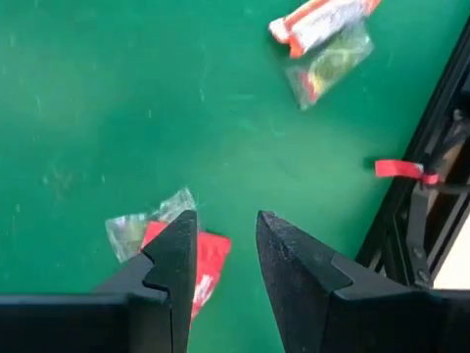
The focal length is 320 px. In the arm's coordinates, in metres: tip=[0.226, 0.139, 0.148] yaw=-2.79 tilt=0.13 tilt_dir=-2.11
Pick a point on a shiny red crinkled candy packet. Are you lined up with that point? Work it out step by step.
Shiny red crinkled candy packet: at (213, 244)
Spot straight below the gripper: (197, 146)
Error right in the picture ≈ 0.013 m
Error up in the picture ≈ -0.081 m
Picture right, in the arm's axes = (cos(yaw), sin(yaw)) = (cos(-2.79), sin(-2.79)) = (-0.939, -0.344)
Picture up, in the arm's axes = (-sin(yaw), cos(yaw)) = (0.344, -0.939)
Move = error right × picture right + error up × picture up = 0.013 × (-0.939, -0.344) + (-0.081) × (0.344, -0.939) = (-0.040, 0.072) m
Goal = tip + move = (0.226, 0.139) + (-0.040, 0.072) = (0.186, 0.211) m
Length of the move = √((-0.040)² + 0.072²) = 0.082 m
Lined up (within 0.02 m)? 0.082 ≥ 0.02, so no
